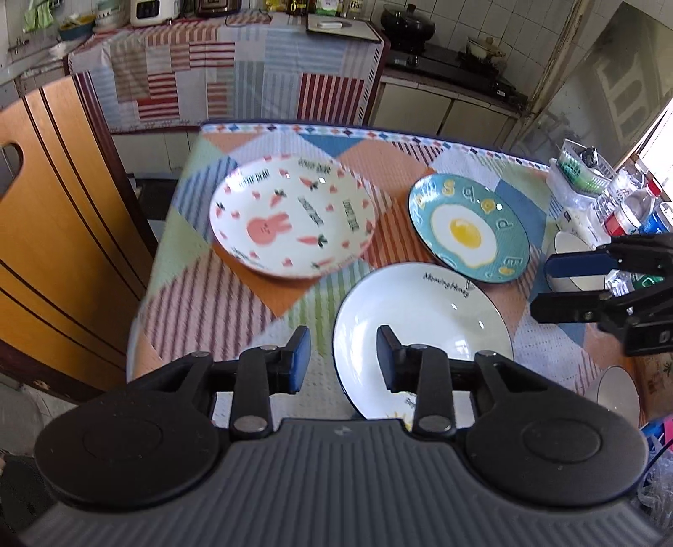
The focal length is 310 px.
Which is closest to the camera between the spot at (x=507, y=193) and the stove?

The spot at (x=507, y=193)

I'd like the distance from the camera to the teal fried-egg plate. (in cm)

About 43.2 cm

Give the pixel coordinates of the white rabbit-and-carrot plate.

(x=292, y=216)

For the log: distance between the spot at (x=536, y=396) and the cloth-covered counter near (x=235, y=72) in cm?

About 128.8 cm

